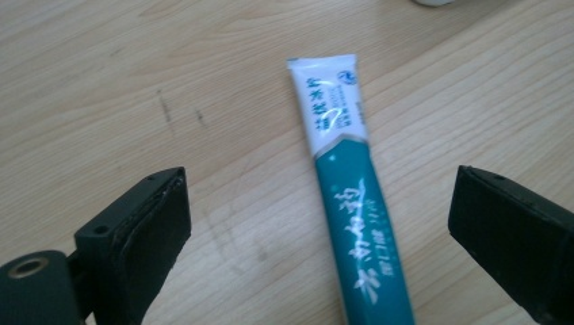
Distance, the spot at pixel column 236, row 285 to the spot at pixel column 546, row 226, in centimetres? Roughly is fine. 14 centimetres or so.
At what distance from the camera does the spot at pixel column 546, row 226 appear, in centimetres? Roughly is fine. Maybe 6 centimetres.
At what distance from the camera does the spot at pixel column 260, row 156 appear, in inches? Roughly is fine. Around 7 inches.
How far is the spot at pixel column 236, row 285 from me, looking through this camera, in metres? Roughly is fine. Looks like 0.16 metres.
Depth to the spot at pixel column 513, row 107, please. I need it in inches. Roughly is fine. 7 inches from the camera.
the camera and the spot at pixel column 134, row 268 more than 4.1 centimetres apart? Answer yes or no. yes
